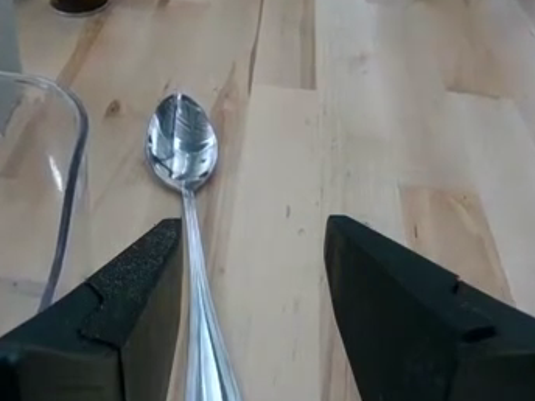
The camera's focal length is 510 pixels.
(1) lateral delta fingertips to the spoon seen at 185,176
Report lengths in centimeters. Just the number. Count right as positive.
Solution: -2.3
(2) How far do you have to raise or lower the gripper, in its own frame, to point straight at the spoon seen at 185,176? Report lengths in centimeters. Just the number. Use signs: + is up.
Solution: -4.8
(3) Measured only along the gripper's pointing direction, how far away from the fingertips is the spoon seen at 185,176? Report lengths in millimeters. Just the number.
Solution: 146
